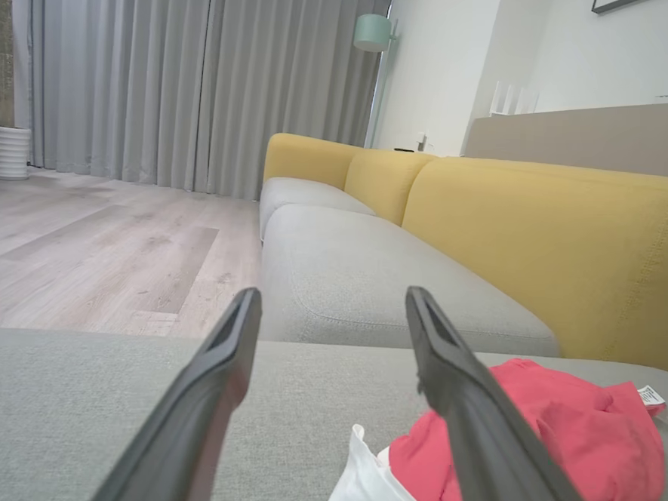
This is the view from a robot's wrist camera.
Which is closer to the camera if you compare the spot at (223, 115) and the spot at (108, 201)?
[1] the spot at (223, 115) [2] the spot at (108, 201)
[2] the spot at (108, 201)
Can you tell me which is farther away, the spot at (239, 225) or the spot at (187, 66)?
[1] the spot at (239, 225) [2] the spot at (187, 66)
[2] the spot at (187, 66)
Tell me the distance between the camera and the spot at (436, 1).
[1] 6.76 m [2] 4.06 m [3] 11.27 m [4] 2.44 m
[4] 2.44 m
